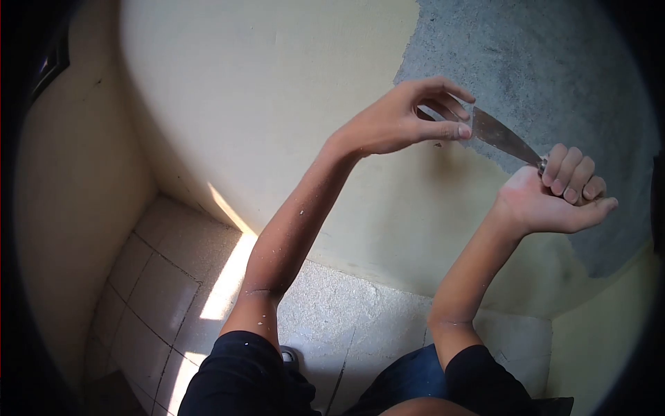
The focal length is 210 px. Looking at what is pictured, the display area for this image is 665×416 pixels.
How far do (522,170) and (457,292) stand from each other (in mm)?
195

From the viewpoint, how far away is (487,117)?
16.8 centimetres

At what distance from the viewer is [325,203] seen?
10.22 inches

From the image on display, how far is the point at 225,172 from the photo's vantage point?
0.60 m

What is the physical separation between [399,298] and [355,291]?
194 millimetres

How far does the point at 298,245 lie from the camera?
0.883ft

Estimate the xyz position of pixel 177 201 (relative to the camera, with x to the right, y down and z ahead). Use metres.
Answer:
(-0.777, -0.022, 0.803)

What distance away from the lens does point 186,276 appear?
2.190 feet

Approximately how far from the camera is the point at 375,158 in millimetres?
396

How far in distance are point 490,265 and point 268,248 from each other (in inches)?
11.08

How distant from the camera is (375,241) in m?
0.61

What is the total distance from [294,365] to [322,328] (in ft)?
0.59

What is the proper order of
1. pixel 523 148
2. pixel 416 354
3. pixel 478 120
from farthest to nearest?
pixel 416 354 > pixel 478 120 > pixel 523 148

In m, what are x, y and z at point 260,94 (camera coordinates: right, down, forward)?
(-0.233, -0.328, 0.538)

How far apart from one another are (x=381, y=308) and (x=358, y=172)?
23.65 inches

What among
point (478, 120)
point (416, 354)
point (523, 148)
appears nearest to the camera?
point (523, 148)

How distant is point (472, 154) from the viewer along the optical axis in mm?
317

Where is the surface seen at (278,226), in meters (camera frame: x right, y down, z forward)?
(-0.077, 0.025, 0.261)

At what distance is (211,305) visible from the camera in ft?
2.07

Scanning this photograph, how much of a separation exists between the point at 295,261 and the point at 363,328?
60.2 cm

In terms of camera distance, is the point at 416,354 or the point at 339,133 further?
the point at 416,354

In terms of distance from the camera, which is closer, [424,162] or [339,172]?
[339,172]
